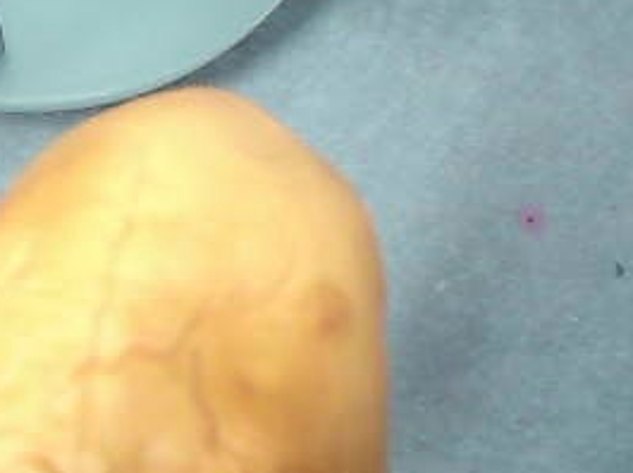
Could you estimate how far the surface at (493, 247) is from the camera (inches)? Approx. 16.6 inches.
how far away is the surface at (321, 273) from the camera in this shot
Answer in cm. Approx. 10.1 centimetres.
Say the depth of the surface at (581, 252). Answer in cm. Approx. 42.7 centimetres.
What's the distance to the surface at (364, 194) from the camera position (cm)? Approx. 41.7 centimetres.
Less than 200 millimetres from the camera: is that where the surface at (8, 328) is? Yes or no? Yes.
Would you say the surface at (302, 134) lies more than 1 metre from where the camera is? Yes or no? No.
